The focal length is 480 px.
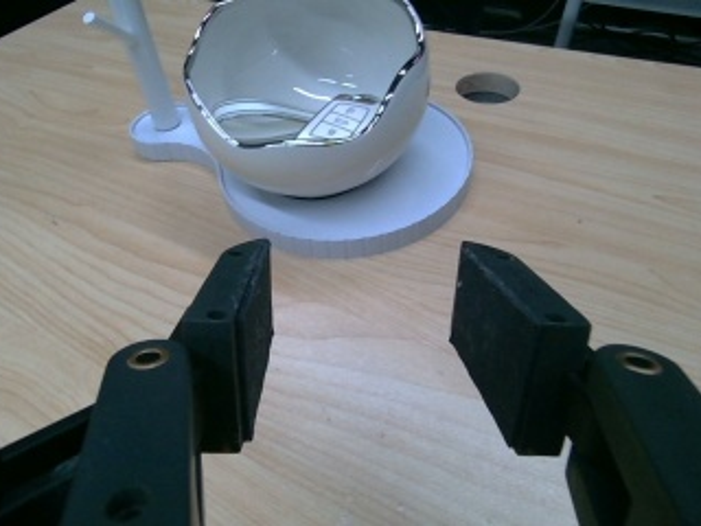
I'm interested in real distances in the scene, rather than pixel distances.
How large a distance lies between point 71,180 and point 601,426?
374 mm

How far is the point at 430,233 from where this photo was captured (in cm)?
28.2

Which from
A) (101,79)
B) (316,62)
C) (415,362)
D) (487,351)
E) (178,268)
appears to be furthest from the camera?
(101,79)

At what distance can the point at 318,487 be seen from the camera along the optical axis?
0.19 m

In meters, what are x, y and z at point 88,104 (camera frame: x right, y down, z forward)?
(-0.235, -0.143, 0.413)

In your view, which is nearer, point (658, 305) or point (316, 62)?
point (658, 305)

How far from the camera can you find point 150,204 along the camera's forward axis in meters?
0.32

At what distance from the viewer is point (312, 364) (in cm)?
23.0

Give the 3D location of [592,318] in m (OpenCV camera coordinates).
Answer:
(0.119, 0.028, 0.240)

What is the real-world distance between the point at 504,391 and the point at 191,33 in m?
0.53

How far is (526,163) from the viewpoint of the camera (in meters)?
0.32

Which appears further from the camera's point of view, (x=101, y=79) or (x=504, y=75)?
(x=101, y=79)

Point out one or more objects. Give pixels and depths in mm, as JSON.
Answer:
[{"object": "small white key fob", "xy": [334, 121], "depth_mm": 287}, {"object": "bowl", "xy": [323, 169], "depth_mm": 242}]

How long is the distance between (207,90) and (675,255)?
276 millimetres

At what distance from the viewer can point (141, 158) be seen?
0.35m

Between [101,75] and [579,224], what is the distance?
43.9cm

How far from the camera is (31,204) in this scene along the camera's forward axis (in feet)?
1.06

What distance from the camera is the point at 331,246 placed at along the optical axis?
0.880ft
